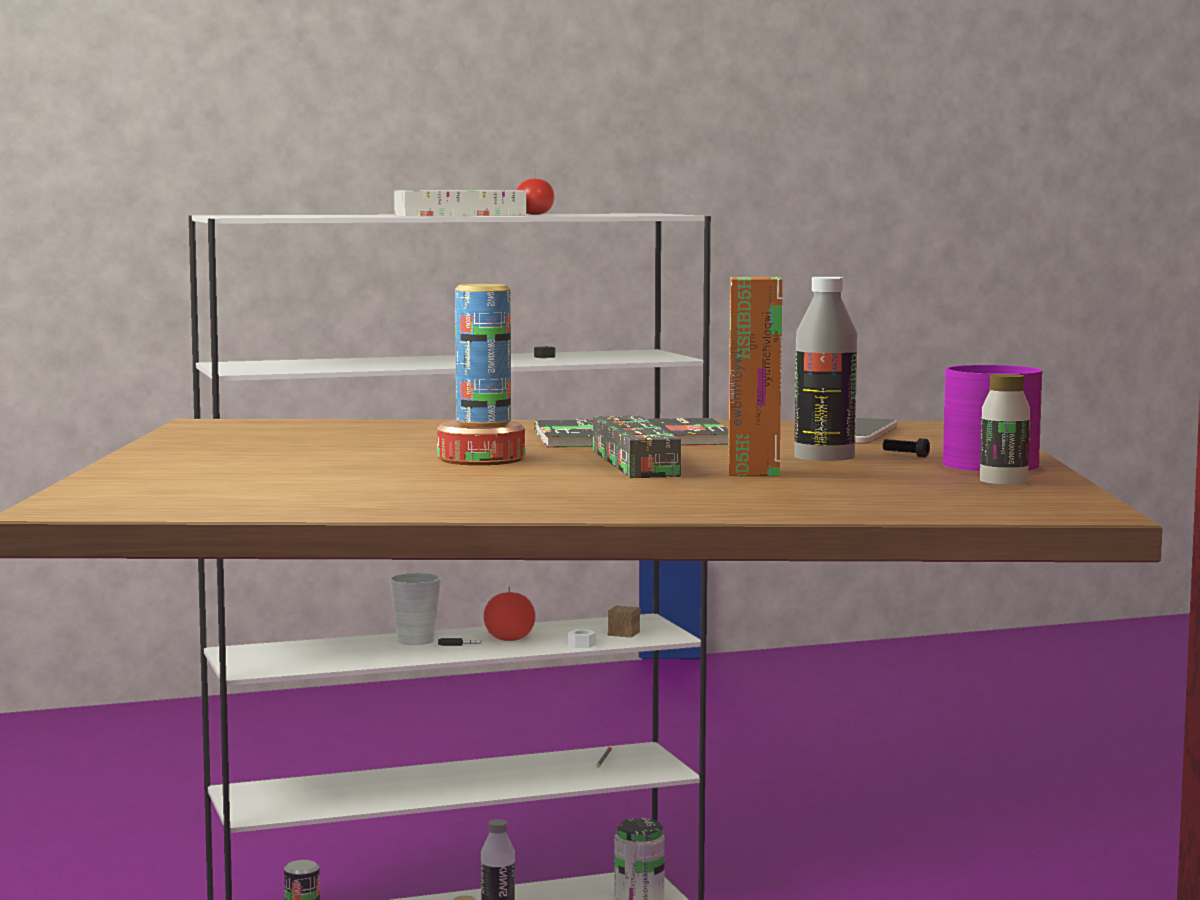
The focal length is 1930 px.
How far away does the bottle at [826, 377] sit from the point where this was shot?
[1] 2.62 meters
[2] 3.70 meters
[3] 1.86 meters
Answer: [3] 1.86 meters
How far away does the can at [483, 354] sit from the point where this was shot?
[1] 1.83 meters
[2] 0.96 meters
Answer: [1] 1.83 meters
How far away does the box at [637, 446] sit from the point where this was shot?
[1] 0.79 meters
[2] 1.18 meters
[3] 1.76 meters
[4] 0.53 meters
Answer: [3] 1.76 meters
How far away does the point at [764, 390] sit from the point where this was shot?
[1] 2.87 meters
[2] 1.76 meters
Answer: [2] 1.76 meters
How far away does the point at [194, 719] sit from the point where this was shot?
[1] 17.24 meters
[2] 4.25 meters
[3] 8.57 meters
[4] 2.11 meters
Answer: [2] 4.25 meters
